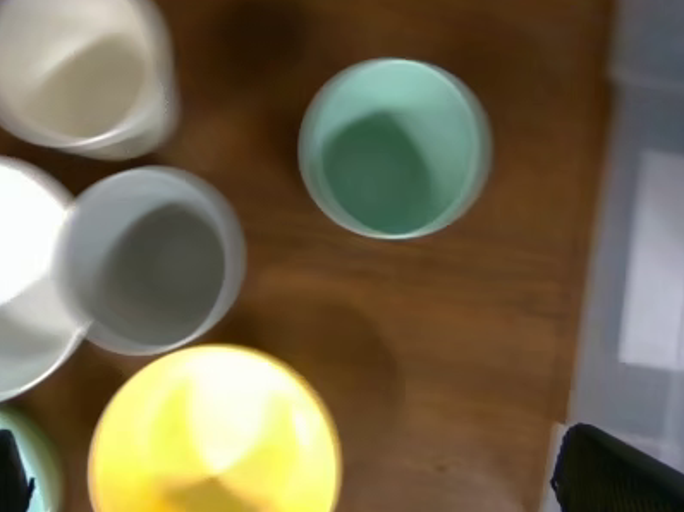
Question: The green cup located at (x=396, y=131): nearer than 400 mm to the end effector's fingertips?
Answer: Yes.

